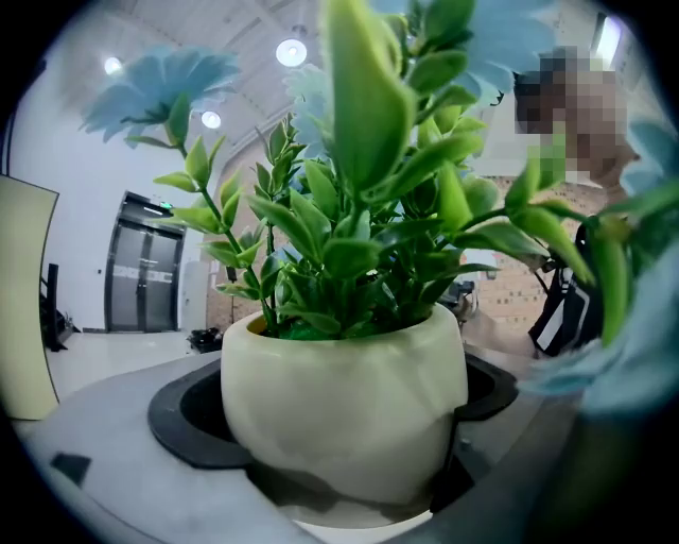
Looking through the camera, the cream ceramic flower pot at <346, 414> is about 4.6 cm away.
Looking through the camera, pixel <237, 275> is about 260.7 cm away.
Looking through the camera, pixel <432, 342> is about 6.3 cm away.
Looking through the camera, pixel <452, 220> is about 7.7 cm away.
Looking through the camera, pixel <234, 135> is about 367.8 cm away.
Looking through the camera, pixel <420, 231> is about 7.2 cm away.
